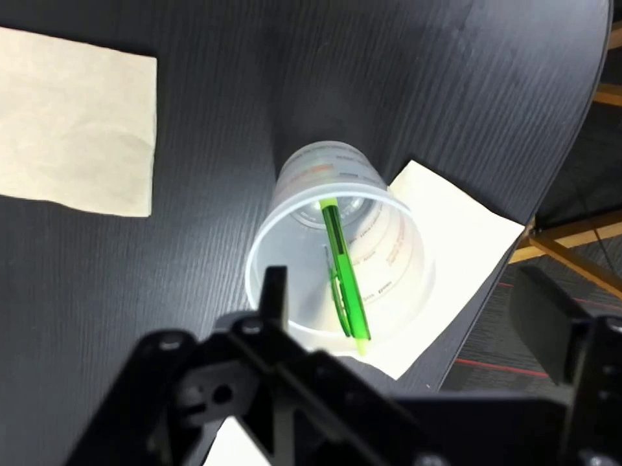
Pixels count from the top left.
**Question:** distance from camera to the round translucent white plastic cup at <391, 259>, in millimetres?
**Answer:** Approx. 282 millimetres.

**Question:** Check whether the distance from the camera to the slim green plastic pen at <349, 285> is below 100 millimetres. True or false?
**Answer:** False.

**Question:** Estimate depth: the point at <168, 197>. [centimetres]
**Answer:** Approx. 32 centimetres.

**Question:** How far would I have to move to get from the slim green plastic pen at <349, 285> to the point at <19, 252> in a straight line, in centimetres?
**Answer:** Approx. 24 centimetres.

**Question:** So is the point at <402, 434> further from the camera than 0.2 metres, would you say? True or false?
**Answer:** False.

